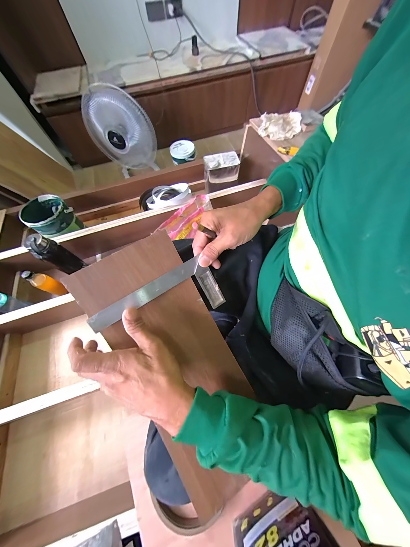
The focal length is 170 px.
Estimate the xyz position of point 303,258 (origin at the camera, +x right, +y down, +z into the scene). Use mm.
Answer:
(156, -24, 277)

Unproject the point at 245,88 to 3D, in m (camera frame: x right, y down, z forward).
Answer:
(0.304, -1.388, 1.312)

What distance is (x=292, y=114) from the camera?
0.699 metres

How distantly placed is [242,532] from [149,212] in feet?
3.094

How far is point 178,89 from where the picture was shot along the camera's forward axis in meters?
1.188

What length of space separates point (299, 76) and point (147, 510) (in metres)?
2.349

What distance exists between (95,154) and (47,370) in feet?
4.492

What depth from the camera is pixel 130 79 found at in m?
1.119

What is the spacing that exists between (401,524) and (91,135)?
5.590ft

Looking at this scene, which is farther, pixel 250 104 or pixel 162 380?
pixel 250 104

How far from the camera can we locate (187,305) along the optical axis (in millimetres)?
310

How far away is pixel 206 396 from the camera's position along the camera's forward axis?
231 millimetres

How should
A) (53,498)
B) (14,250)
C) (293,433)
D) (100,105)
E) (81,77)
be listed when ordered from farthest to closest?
1. (81,77)
2. (100,105)
3. (14,250)
4. (53,498)
5. (293,433)

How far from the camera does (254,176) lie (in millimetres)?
973

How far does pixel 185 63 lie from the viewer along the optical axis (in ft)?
3.724

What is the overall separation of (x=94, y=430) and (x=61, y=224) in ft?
2.552

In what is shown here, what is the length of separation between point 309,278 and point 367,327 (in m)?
0.091

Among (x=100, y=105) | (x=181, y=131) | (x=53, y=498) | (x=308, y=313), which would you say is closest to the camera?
(x=308, y=313)

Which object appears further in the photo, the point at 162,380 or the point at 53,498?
the point at 53,498

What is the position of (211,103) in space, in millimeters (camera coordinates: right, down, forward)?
(48, -1275, 1312)

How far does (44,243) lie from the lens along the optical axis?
619 mm

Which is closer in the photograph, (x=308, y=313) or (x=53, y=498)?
(x=308, y=313)

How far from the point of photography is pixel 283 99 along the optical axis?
1.385m
